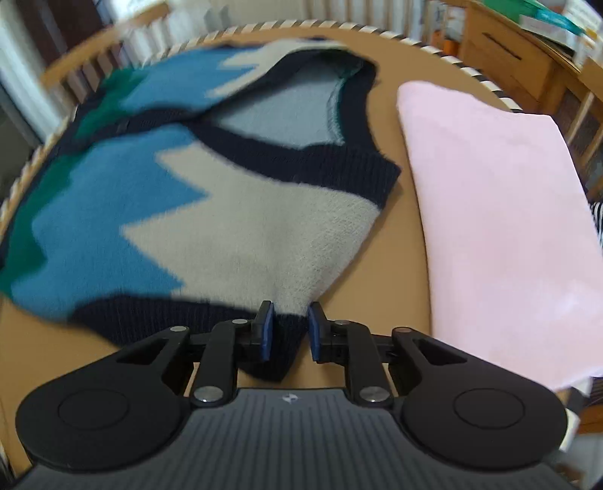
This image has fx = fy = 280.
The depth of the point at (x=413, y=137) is 23 centimetres.
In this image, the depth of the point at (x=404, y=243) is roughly 19 centimetres.
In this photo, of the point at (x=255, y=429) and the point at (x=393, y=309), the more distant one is the point at (x=393, y=309).
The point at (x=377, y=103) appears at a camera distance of 28 centimetres.
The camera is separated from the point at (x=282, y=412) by 5 centimetres.
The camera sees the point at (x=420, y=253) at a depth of 19 centimetres.
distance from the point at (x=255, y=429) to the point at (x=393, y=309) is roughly 14 centimetres
